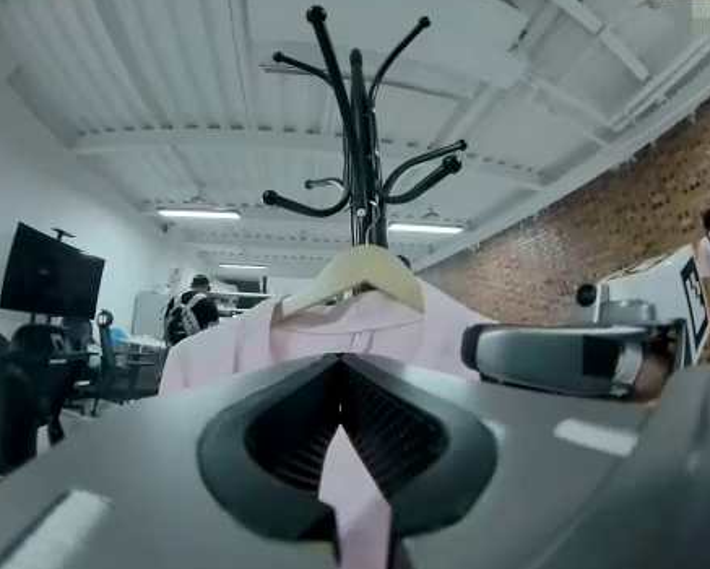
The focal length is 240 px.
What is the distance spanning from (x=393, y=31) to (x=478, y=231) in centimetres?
360.4

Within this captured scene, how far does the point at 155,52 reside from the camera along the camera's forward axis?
2.933 ft

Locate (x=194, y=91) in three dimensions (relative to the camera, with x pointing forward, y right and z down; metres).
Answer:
(1.316, -1.267, -1.455)

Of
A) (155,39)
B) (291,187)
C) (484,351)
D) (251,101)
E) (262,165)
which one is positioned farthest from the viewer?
(291,187)

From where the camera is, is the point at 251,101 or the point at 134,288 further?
the point at 134,288

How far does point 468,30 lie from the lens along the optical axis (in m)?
0.772

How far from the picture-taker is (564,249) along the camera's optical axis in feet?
8.146

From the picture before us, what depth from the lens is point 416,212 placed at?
3673 mm

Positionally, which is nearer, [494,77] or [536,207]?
[494,77]

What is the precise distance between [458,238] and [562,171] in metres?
2.168

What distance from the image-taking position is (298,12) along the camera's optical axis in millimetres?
688

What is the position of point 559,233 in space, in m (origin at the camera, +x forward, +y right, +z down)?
(2.516, 2.535, -0.523)

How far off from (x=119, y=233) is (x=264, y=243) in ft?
7.558

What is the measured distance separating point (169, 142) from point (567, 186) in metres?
4.328

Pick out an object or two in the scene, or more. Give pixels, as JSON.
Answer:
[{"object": "hanger", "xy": [355, 278]}, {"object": "garment", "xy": [236, 343]}]

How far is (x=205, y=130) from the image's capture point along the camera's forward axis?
1.726 metres

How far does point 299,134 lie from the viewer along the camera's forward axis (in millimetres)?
1930

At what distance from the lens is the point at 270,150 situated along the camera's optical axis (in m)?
1.918
